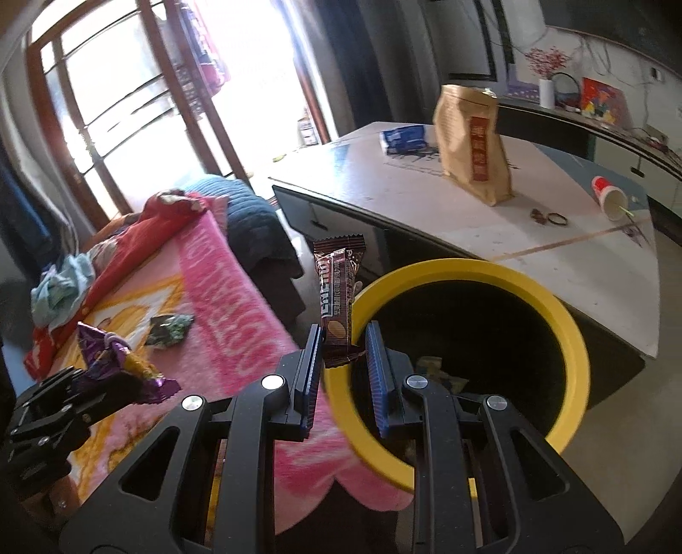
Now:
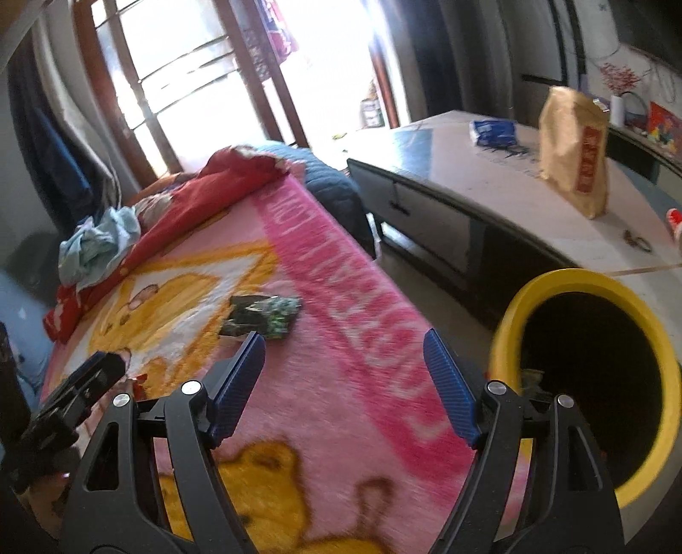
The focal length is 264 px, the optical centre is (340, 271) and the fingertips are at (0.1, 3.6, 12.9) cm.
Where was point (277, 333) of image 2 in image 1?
[176, 339]
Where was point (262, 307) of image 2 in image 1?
[169, 322]
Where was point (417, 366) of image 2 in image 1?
[252, 353]
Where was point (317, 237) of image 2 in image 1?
[211, 267]
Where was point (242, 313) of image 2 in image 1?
[158, 328]
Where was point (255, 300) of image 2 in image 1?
[165, 318]
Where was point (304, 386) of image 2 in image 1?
[189, 373]
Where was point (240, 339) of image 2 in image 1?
[155, 346]
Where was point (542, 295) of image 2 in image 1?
[395, 289]
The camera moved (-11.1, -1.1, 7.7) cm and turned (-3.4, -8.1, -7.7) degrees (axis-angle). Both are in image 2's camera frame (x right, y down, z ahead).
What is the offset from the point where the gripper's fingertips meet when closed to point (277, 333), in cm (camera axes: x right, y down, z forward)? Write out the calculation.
Match in image 1: (176, 339)
Lens distortion: too large to triangulate
Depth ≈ 21.0 cm
Right of the camera ≈ -5.2 cm
Down from the camera ≈ 5.1 cm
Offset = (right, down, depth) - fingertips = (-5.2, 5.1, 21.0) - (0.1, 3.6, 12.9) = (-5.3, 1.5, 8.1) cm
Between the fingers? no
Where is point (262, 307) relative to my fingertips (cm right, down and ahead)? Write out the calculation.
Match in image 1: (169, 322)
Lens distortion: too large to triangulate
Depth ≈ 22.5 cm
Right of the camera ≈ -6.9 cm
Down from the camera ≈ 3.2 cm
Offset = (right, down, depth) - fingertips = (-6.9, 3.2, 22.5) - (0.1, 3.6, 12.9) = (-7.0, -0.4, 9.6) cm
Between the fingers? no
